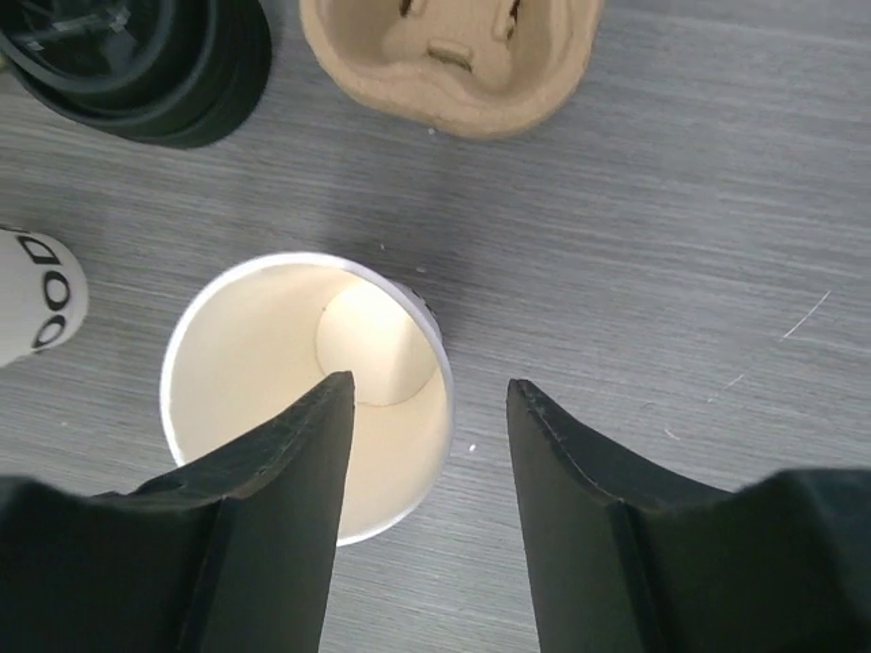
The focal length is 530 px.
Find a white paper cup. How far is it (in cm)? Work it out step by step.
Pixel: (44, 286)
Opposite edges: (44, 236), (44, 348)
Size in pixels = 348 - 236 = 112 px
Real size: about 5.6 cm
Distance from the camera = focal length * real size / size in pixels = 530 * 5.6 / 112 = 26.5 cm
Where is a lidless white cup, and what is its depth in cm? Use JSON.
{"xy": [286, 320], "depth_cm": 21.0}
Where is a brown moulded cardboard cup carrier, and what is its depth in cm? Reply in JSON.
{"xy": [477, 68], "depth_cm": 22.1}
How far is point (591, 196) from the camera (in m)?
0.243
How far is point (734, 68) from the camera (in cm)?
23.0
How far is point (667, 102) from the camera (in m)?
0.234
